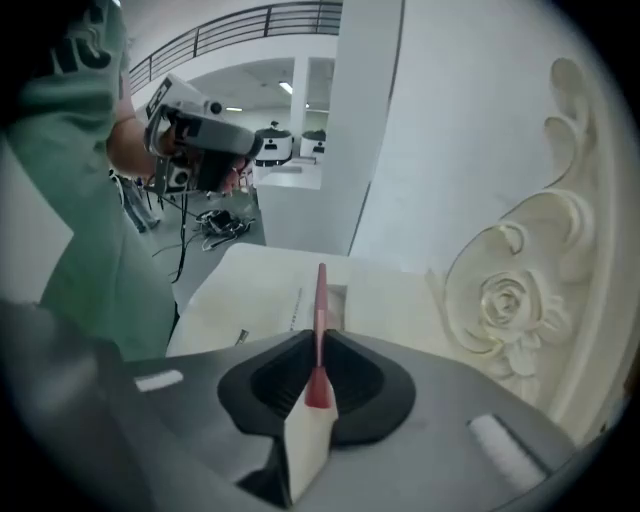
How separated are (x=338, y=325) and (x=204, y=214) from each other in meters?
1.919

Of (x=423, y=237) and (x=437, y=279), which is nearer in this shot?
(x=437, y=279)

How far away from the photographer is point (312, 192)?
30.30 inches

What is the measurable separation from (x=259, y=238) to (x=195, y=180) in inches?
54.37

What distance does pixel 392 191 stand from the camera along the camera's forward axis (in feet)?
1.477

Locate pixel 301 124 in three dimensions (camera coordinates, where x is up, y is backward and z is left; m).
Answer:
(2.110, -1.983, 0.303)

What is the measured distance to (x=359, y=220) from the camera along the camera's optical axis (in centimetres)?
87.0

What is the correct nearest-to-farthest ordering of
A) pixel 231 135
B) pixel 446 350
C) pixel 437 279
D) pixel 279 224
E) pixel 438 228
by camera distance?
1. pixel 231 135
2. pixel 446 350
3. pixel 437 279
4. pixel 438 228
5. pixel 279 224

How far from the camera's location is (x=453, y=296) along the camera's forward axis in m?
0.141

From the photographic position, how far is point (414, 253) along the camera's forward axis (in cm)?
30.1

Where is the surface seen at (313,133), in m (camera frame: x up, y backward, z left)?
(1.532, -1.600, 0.085)

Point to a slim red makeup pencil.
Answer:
(321, 299)

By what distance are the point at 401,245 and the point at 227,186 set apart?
39.4cm

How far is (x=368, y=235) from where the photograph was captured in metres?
0.684

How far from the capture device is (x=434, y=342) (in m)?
0.148

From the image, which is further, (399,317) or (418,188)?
(418,188)

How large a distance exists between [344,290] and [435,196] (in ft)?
0.826

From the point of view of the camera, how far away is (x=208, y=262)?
118.1cm
